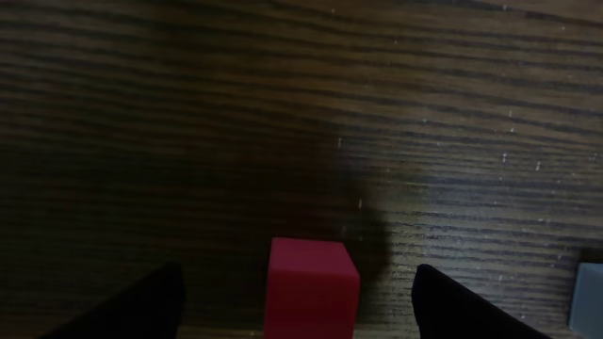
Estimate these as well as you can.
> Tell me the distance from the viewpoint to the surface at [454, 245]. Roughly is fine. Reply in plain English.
Along the camera's viewing axis, the surface at [454, 245] is 11 cm out.
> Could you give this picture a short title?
Blocks on a Dark Tabletop
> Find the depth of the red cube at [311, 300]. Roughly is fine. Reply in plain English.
From where the picture was taken, the red cube at [311, 300] is about 8 cm away.
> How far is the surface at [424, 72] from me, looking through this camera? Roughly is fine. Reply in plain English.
The surface at [424, 72] appears at a camera distance of 11 cm.
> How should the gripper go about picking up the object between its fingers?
Center the fingers on either side of the red block and close them gently before lifting.
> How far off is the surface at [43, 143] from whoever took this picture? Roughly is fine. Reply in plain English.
The distance between the lens and the surface at [43, 143] is 11 cm.
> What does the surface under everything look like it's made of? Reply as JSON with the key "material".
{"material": "wood"}
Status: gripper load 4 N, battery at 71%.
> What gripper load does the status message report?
The status message reports a gripper load of 4 N.
